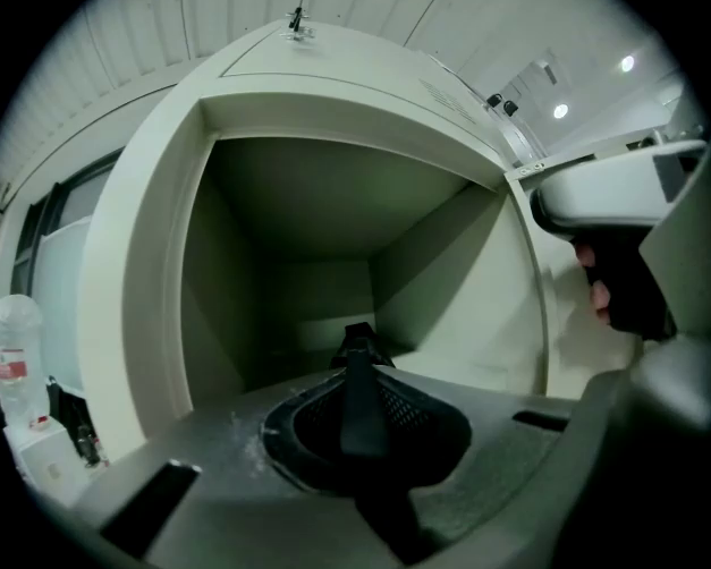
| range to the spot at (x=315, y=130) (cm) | 8 |
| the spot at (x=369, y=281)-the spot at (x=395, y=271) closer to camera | spot at (x=395, y=271) |
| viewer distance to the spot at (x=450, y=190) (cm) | 20 |
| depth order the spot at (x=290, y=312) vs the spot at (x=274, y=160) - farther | spot at (x=290, y=312) |
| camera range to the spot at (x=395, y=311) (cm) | 39 |
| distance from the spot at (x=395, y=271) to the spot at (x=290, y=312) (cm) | 28 |
